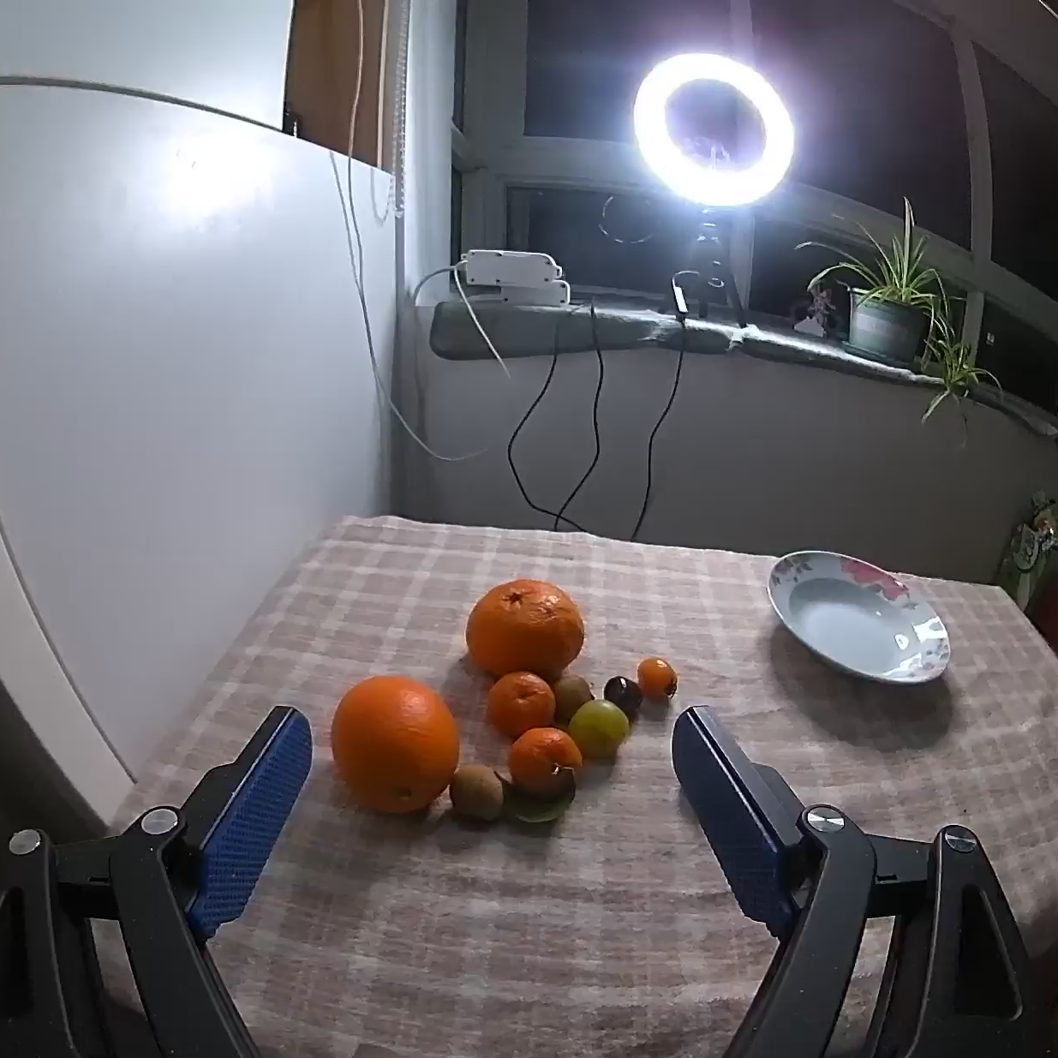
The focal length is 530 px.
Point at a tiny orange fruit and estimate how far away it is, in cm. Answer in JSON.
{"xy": [518, 702], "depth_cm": 28.4}
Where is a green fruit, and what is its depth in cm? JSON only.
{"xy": [599, 725], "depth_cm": 27.1}
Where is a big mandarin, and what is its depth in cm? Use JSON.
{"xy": [395, 736], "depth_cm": 22.4}
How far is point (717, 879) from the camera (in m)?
0.21
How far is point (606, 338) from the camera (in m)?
0.63
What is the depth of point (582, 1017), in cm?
15.4
